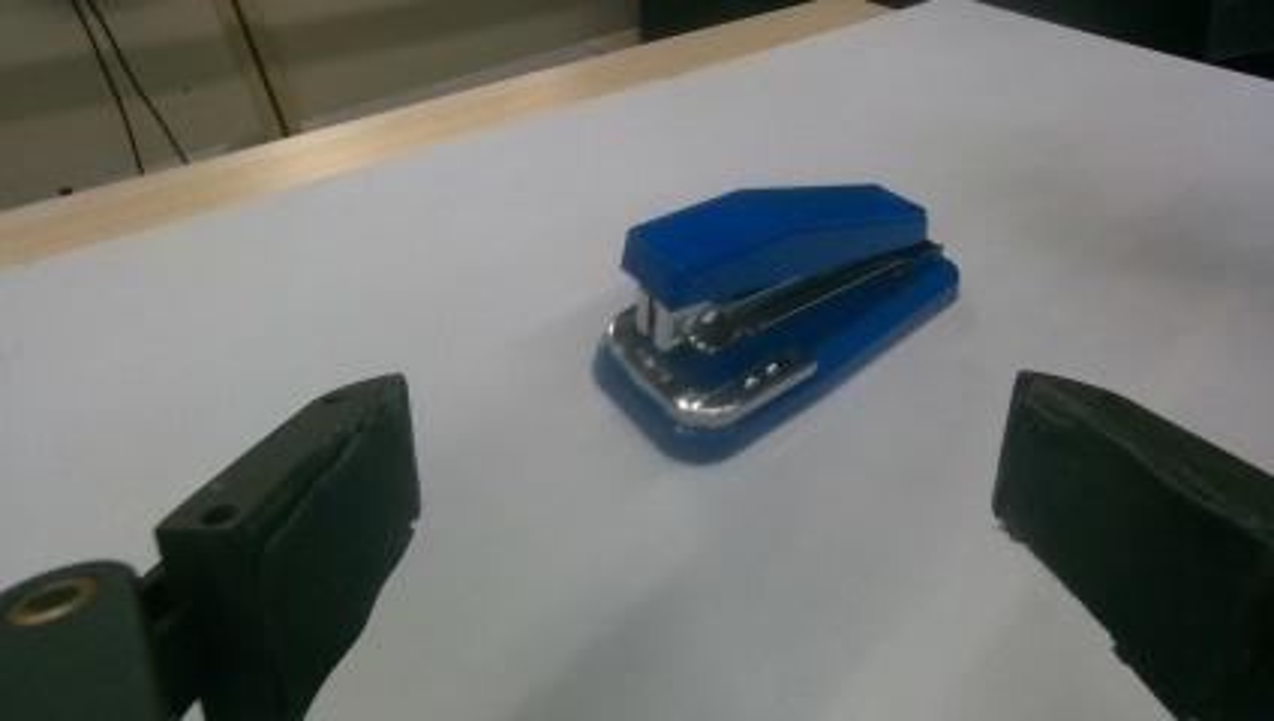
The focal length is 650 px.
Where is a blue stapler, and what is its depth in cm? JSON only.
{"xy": [788, 277], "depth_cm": 18.5}
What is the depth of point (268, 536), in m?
0.06
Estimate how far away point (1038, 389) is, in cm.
8.6
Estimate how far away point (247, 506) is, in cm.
6.2
